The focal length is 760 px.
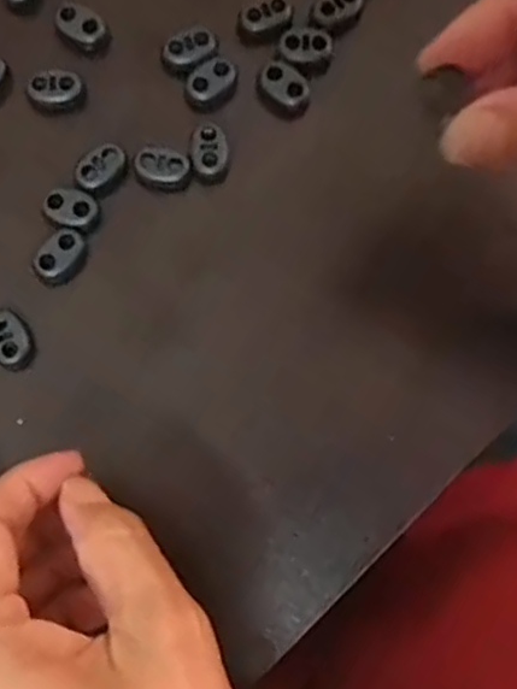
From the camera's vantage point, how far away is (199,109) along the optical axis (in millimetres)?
301

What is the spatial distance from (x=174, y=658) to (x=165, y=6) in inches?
9.89

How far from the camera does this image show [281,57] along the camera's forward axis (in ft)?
0.99

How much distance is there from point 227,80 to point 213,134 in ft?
0.08

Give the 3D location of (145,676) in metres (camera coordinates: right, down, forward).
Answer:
(-0.026, 0.077, 0.173)

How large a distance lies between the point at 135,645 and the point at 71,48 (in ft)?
0.76

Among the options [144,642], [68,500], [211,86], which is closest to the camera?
[144,642]

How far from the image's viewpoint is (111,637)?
0.597 ft

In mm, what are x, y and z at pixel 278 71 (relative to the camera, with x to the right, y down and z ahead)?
(7, -103, 299)

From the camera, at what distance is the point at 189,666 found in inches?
6.93

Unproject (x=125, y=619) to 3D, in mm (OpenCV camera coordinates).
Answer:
(-33, 68, 184)

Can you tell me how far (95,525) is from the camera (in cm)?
20.0

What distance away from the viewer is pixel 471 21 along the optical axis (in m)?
0.20

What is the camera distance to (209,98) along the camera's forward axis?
11.74 inches

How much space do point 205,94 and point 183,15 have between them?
0.133 feet

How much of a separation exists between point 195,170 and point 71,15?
0.252 ft

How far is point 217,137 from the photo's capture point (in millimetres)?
293

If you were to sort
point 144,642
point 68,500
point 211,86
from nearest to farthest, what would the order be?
1. point 144,642
2. point 68,500
3. point 211,86

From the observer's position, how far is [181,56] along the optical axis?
0.30m

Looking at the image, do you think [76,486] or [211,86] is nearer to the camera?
[76,486]

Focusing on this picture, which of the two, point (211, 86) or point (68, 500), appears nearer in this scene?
point (68, 500)

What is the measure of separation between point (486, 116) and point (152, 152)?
0.433 ft
